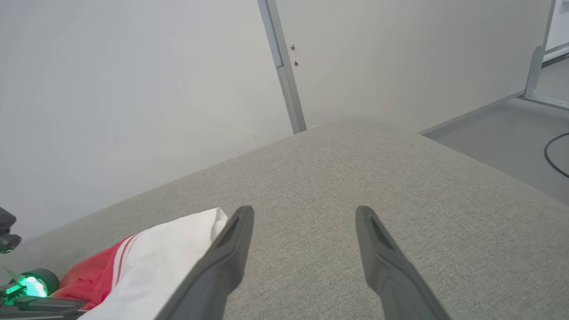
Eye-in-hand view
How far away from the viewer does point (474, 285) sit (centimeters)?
22.3 centimeters
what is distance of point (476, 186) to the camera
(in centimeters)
31.7 centimeters
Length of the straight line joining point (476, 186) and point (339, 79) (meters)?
0.473 meters
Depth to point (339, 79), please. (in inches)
27.7 inches
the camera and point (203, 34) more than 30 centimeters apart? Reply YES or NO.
YES
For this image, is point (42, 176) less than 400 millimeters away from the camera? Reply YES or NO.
NO
